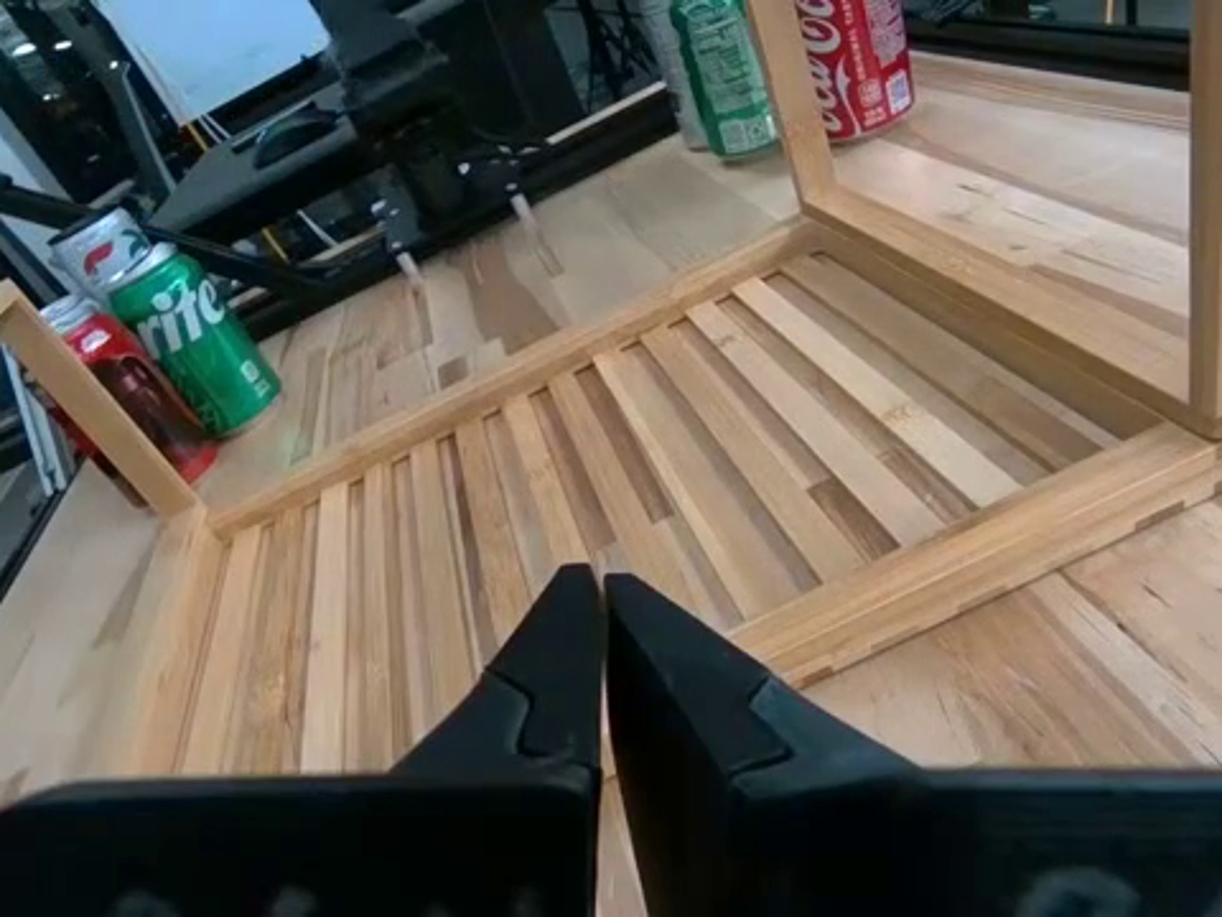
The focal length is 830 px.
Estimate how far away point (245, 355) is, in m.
0.561
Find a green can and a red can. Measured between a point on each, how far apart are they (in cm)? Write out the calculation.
Green can: at (164, 296), depth ≈ 51.6 cm
Red can: at (856, 36), depth ≈ 47.4 cm
Gap across the image ≈ 44.4 cm
Depth gap = 51.6 − 47.4 = 4.2 cm
Total distance = √(gap across the image² + depth gap²) = √(44.4² + 4.2²) = 44.6 cm
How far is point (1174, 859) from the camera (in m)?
0.035
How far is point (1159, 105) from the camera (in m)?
0.404
